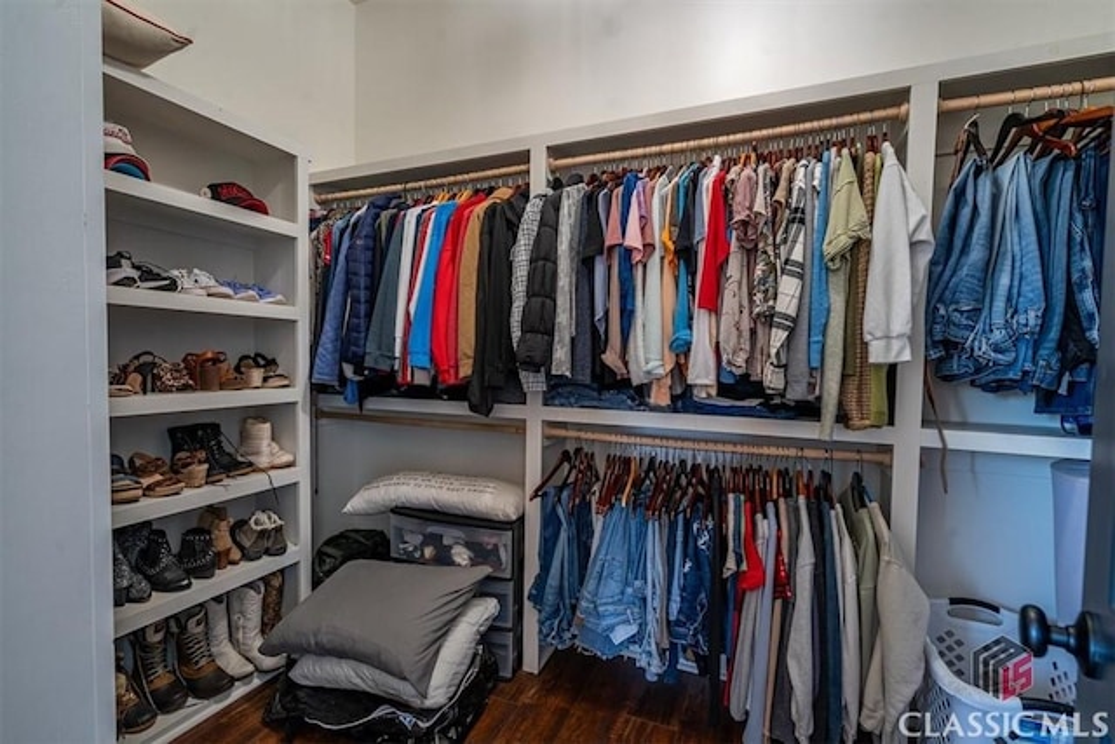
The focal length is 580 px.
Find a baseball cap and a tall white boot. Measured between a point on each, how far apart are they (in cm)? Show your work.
Baseball cap: pixel (234, 196), depth ≈ 174.9 cm
Tall white boot: pixel (250, 626), depth ≈ 185.8 cm
Difference in the image plane ≈ 134.0 cm
Depth difference = 185.8 - 174.9 = 10.9 cm
Straight-line distance = √(difference in the image plane² + depth difference²) = √(134.0² + 10.9²) = 134.4 cm
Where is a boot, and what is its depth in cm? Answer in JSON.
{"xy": [197, 656], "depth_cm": 173.7}
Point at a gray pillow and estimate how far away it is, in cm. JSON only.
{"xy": [380, 617], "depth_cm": 161.2}
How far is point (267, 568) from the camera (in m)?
1.860
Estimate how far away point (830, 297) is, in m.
1.440
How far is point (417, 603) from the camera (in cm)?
164.6
